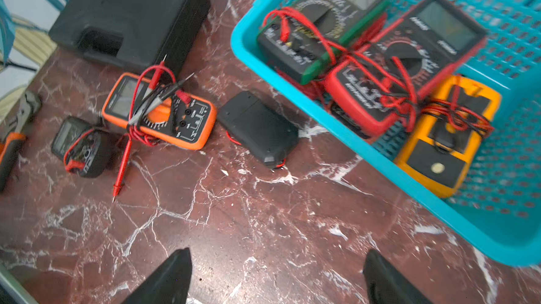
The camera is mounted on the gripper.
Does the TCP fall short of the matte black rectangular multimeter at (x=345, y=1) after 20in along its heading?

No

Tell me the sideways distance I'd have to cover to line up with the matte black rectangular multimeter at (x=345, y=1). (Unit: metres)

Right: 0.086m

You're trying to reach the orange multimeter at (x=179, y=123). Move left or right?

Left

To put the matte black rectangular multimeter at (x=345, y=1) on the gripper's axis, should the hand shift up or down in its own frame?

Up

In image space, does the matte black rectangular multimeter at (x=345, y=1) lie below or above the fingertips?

Above

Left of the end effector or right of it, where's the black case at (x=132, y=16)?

Left

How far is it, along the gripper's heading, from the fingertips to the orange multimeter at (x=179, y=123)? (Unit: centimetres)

Approx. 23.0cm

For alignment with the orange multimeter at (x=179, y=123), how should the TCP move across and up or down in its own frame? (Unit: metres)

Left: 0.146m and down: 0.029m

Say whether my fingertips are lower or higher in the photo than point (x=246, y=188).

Lower

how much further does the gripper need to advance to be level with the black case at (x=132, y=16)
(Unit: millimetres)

Approx. 326mm

